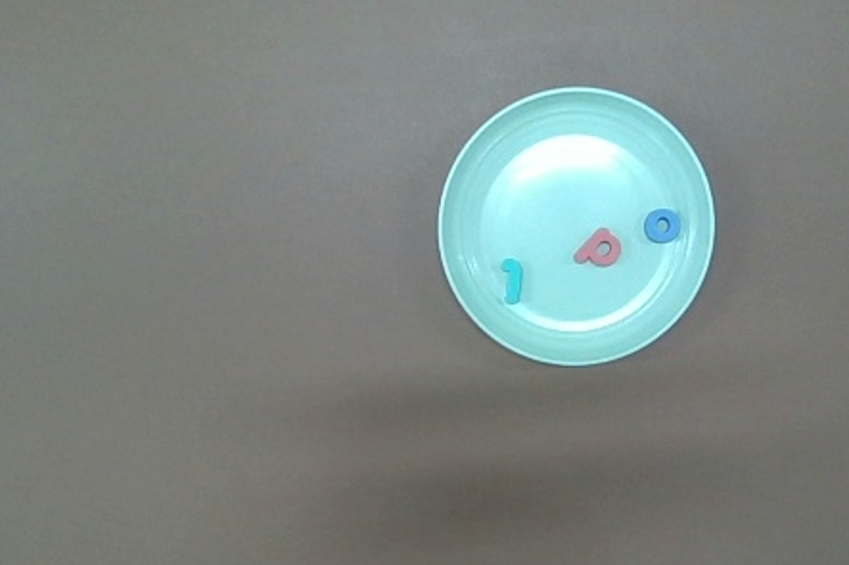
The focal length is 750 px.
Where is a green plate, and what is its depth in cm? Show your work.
Pixel: (552, 158)
Edge pixels: (576, 87), (576, 366)
Size in the image = 366 - 87 = 279 px
Actual size ≈ 19.9 cm
Depth = focal length · actual size / size in the image = 750 · 19.9 / 279 = 53.5 cm
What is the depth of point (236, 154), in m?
0.55
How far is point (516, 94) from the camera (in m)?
0.54
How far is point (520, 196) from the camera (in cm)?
54.6
